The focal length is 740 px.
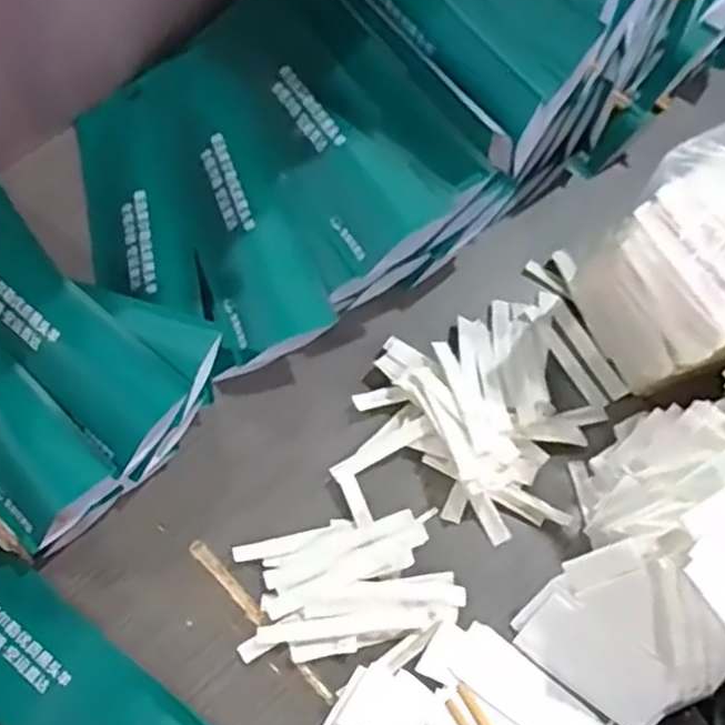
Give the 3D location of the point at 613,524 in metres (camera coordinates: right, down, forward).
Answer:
(0.156, 0.107, 0.479)

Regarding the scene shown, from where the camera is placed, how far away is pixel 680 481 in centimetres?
47.0

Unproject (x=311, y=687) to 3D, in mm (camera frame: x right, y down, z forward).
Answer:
(-33, 206, 438)

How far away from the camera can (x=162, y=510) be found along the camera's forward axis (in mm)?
485

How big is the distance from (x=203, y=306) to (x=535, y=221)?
271 mm

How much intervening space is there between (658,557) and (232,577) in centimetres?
25.9

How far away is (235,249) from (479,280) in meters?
0.185

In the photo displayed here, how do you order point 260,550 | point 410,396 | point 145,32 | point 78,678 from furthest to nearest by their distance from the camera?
point 145,32, point 410,396, point 260,550, point 78,678

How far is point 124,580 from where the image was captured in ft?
1.511

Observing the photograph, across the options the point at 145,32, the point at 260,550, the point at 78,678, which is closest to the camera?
the point at 78,678

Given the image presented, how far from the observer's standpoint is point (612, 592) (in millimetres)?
451

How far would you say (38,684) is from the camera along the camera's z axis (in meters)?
0.413

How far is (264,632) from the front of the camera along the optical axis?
1.475ft

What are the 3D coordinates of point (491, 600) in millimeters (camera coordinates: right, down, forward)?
(83, 159, 480)

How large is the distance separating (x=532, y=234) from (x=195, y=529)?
34.6 centimetres

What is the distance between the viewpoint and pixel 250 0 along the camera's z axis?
63.5 cm

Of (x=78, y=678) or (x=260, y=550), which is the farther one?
(x=260, y=550)

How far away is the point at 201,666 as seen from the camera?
0.436m

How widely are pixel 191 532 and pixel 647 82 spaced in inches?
19.26

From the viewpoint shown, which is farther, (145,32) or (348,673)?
(145,32)

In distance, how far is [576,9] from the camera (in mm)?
538

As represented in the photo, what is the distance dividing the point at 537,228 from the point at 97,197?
1.126ft

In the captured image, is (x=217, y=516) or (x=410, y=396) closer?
(x=217, y=516)
